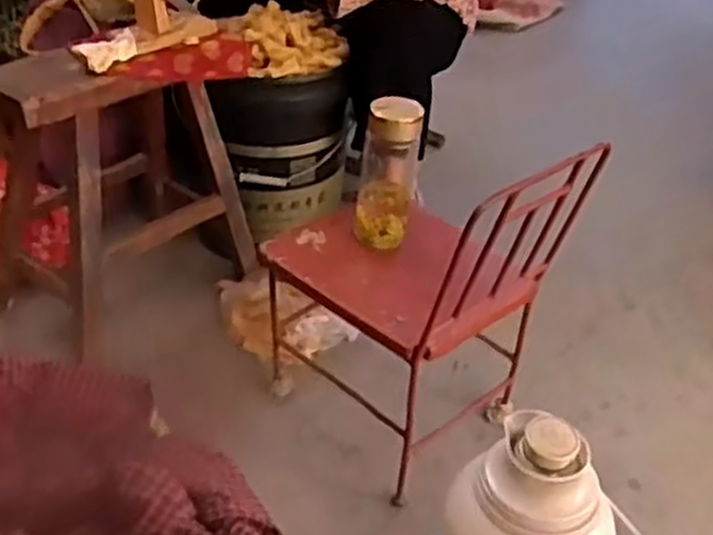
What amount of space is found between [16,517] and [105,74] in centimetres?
68.7

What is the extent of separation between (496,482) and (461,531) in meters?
0.059

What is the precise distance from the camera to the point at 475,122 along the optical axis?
85.62 inches

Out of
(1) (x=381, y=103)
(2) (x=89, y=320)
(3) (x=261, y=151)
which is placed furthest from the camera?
(3) (x=261, y=151)

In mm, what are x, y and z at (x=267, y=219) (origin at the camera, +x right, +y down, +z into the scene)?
(-153, -83, 1471)

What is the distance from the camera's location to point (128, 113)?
4.805 ft

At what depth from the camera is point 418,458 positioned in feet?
3.939

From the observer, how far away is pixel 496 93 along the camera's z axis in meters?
2.376

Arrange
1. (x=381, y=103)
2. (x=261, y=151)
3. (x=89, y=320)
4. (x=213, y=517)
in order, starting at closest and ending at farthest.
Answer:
1. (x=213, y=517)
2. (x=381, y=103)
3. (x=89, y=320)
4. (x=261, y=151)

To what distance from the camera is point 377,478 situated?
1.154 metres

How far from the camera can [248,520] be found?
690 millimetres

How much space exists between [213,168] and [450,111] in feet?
3.412

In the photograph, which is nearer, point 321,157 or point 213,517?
point 213,517

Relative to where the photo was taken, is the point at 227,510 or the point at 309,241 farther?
the point at 309,241

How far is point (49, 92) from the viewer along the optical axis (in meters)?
1.098

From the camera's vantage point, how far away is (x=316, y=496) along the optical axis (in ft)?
3.683

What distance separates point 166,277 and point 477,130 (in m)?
0.942

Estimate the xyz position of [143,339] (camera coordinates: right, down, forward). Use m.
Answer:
(-0.323, 0.109, 1.306)

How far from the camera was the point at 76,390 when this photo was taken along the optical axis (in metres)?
0.787

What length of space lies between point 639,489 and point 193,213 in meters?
0.785

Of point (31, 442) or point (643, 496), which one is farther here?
point (643, 496)

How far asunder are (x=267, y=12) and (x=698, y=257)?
881mm

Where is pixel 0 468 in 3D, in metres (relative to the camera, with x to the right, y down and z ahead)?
(-0.266, 0.150, 0.649)
